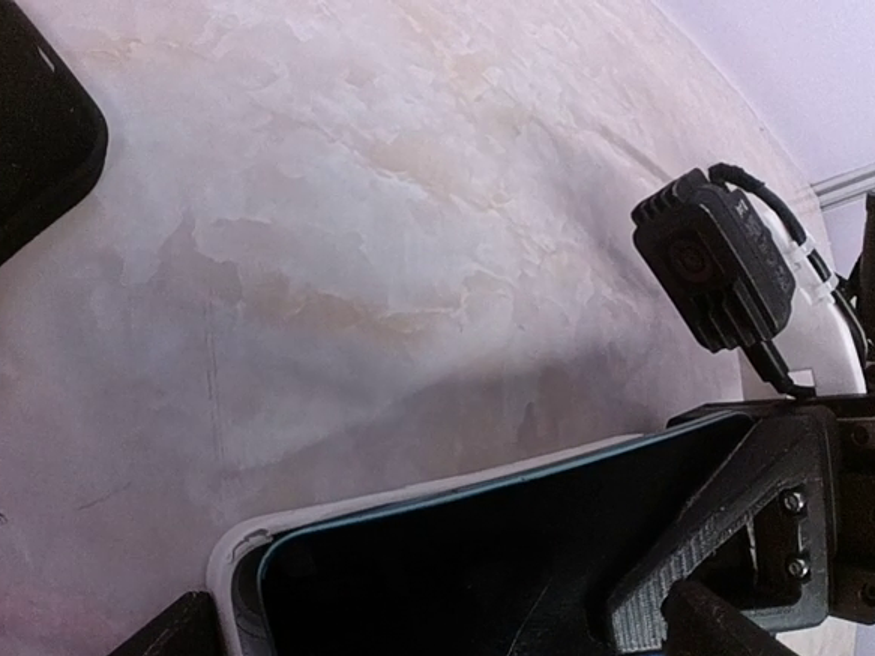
The lateral and vertical move bringing the gripper in line with the phone at pixel (29, 128) is 91 millimetres to the left and 96 millimetres up.
Depth-wise, along the approach, the phone at pixel (29, 128) lies in front of the fingers by 37 millimetres.
